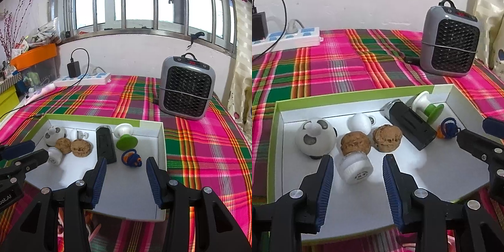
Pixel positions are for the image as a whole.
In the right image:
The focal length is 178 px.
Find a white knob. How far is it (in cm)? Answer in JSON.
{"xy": [359, 121], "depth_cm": 18.9}
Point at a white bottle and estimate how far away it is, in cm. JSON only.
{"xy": [355, 167], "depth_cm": 14.5}
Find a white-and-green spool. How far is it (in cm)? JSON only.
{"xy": [426, 105], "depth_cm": 20.9}
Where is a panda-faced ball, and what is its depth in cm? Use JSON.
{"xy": [316, 137], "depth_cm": 17.3}
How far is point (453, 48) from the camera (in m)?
0.27
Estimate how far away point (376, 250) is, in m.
0.12
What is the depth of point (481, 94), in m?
0.29
